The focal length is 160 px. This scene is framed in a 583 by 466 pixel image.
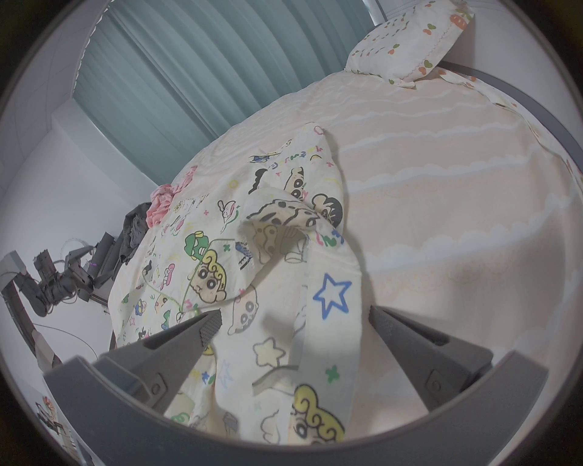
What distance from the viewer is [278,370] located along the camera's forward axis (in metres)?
0.08

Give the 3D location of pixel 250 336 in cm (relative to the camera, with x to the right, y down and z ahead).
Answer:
(-3.2, 8.0, 10.7)

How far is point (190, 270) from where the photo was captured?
185 millimetres

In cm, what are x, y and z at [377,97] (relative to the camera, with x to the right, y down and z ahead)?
(17.9, -28.0, 23.5)

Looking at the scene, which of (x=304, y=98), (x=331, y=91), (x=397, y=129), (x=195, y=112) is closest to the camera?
(x=397, y=129)

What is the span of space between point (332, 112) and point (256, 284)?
1.146 feet

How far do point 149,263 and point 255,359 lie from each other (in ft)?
1.28

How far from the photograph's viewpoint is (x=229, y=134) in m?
0.85

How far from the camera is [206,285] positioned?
13.2 centimetres

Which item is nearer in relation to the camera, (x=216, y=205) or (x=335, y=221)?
(x=335, y=221)

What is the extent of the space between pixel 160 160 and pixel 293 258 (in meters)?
2.62

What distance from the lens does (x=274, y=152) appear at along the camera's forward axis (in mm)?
271

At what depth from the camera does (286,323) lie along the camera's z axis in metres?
0.10

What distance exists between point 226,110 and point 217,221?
1.54 m

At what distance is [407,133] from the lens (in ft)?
0.48

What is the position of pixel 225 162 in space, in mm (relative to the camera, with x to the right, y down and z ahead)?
(-199, -214, 432)

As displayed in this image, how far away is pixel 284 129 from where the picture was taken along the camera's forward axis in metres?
0.33

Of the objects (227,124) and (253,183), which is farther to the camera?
(227,124)

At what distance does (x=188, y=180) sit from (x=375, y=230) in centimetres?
77.6

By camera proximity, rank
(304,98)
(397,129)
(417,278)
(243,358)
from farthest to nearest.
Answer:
(304,98) → (397,129) → (243,358) → (417,278)

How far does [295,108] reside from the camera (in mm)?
446

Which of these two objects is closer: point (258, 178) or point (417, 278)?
point (417, 278)
